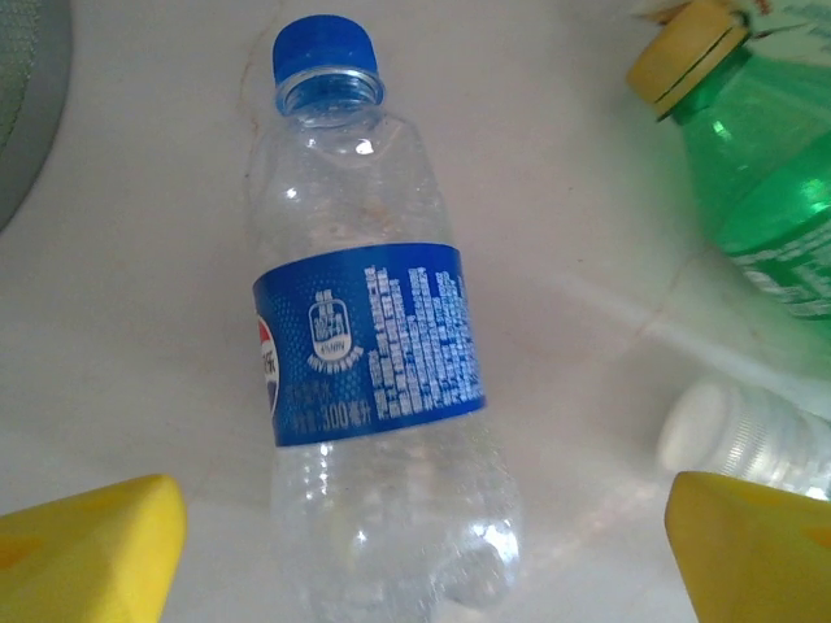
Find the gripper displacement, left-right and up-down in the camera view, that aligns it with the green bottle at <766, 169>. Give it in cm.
Translate 9.5 cm right and 4.7 cm up.
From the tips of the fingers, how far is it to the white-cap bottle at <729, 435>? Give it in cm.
Close to 10.0 cm.
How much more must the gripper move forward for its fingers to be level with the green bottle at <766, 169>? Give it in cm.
7.4 cm or so.
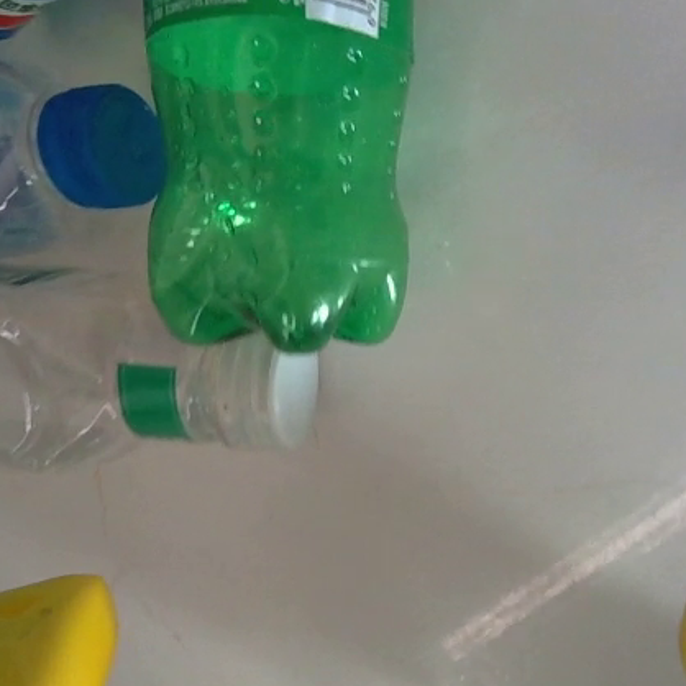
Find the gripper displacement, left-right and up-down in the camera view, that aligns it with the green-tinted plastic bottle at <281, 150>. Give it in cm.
Translate 2.5 cm left and 5.5 cm up.
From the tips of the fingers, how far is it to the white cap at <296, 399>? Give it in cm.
Close to 10.9 cm.
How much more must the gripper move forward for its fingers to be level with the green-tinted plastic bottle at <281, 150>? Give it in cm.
7.1 cm or so.
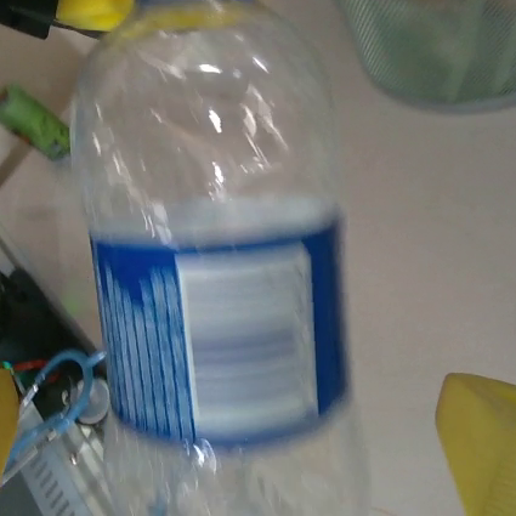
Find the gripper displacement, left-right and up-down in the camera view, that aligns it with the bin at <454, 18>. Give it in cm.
Translate 14.7 cm right and 5.4 cm up.
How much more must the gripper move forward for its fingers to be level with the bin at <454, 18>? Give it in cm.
26.5 cm or so.
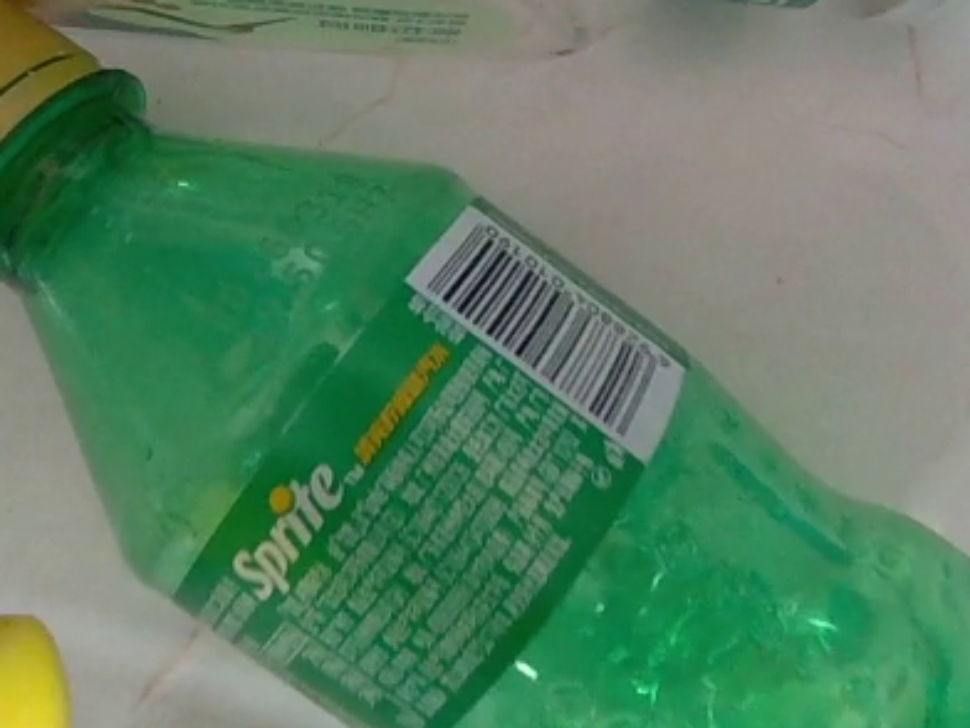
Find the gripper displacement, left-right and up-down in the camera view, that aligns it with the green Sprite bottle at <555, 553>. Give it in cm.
Translate 0.1 cm right and 0.9 cm up.
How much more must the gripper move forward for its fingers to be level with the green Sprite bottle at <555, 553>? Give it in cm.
0.6 cm or so.
